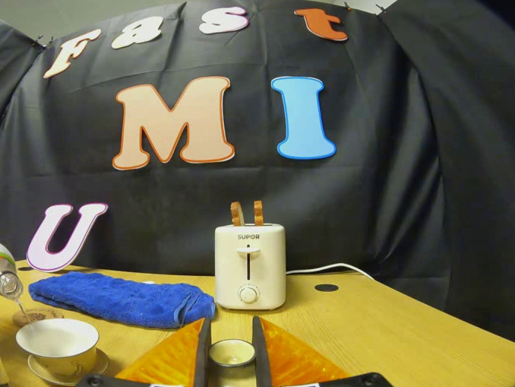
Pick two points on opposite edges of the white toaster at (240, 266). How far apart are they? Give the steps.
Physical size: about 12.7 cm
Edge pixels: (215, 266), (285, 266)
Size in pixels = 285 - 215 = 70 px
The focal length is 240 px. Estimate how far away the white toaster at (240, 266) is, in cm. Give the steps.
Distance from the camera = focal length * physical size / size in pixels = 240 * 12.7 / 70 = 43.5 cm
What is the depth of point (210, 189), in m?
0.70
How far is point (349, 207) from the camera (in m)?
0.62
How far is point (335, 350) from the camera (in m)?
0.25
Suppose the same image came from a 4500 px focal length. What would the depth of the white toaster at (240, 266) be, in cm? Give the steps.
Distance from the camera = focal length * physical size / size in pixels = 4500 * 12.7 / 70 = 816.4 cm
